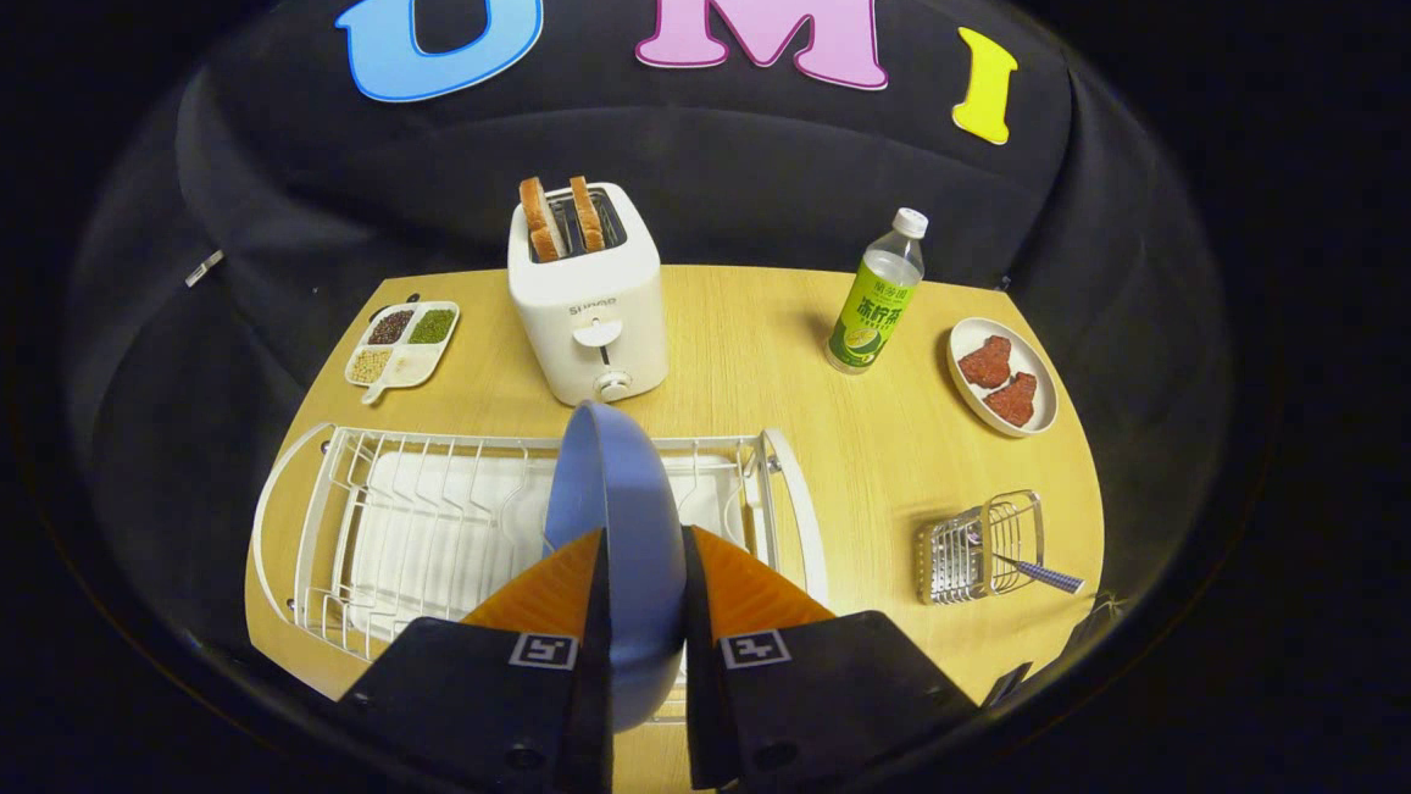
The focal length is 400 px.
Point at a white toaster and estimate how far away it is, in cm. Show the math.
Location: (589, 301)
Edge pixels: (517, 309), (661, 281)
Apparent size = sqrt((661 - 517)^2 + (309 - 281)^2) = 147 px
Actual size ≈ 11.5 cm
Depth = focal length * actual size / apparent size = 400 * 11.5 / 147 = 31.3 cm
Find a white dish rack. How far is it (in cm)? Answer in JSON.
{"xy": [409, 526], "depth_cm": 29.4}
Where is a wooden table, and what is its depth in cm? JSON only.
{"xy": [787, 356], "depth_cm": 46.0}
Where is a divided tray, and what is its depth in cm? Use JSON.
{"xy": [406, 342], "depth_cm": 45.3}
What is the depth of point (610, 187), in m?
0.402
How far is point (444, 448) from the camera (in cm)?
35.4
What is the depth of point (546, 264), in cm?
30.5
